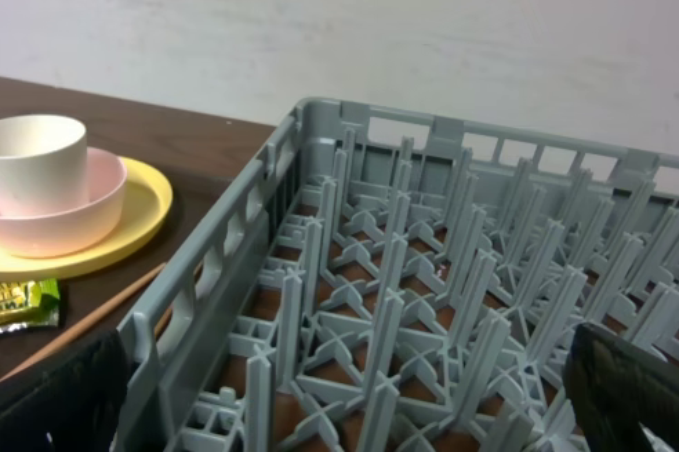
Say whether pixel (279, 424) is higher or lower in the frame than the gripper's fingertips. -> lower
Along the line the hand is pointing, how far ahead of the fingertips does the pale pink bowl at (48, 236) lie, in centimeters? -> approximately 21.2 centimeters
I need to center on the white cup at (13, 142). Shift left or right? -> left
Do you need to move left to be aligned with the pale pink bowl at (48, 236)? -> yes
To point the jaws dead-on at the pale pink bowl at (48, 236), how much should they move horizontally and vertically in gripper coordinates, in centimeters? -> left 21.3 centimeters / down 8.7 centimeters
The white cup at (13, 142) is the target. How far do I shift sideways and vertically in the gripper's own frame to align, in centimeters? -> left 24.9 centimeters / down 2.8 centimeters
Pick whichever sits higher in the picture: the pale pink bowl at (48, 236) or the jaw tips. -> the pale pink bowl at (48, 236)
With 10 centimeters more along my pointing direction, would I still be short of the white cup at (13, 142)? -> yes
